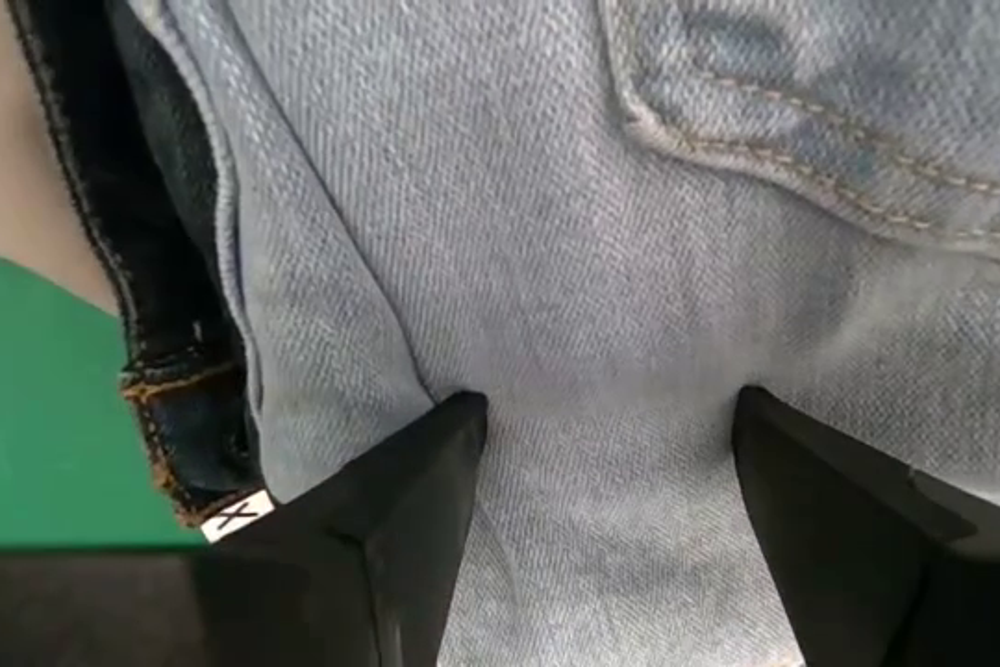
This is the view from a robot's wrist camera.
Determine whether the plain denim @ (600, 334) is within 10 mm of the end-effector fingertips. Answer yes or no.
no
